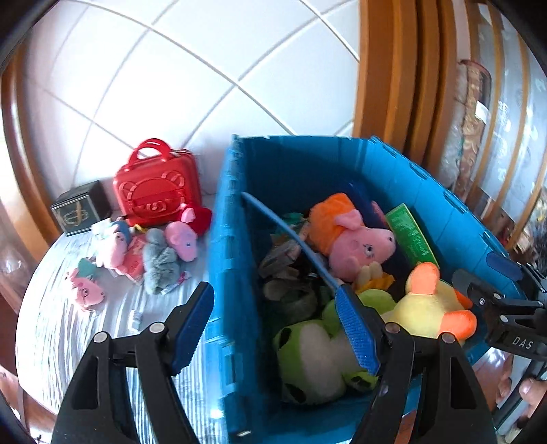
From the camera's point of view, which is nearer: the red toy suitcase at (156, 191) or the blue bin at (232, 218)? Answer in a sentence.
The red toy suitcase at (156, 191) and the blue bin at (232, 218) differ in depth, and the closer of them is the blue bin.

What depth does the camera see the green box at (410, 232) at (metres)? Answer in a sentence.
The distance from the camera to the green box at (410, 232) is 0.334 m.

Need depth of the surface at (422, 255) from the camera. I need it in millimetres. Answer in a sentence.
In camera coordinates, the surface at (422, 255) has a depth of 301 mm.

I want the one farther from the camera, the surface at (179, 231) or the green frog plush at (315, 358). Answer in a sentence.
Given the surface at (179, 231) and the green frog plush at (315, 358), the farther one from the lens is the surface at (179, 231).

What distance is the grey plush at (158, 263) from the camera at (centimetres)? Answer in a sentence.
From the lens, the grey plush at (158, 263) is about 46.6 cm away.

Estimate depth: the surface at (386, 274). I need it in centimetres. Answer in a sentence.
Seen from the camera, the surface at (386, 274) lies at a depth of 29.6 cm.

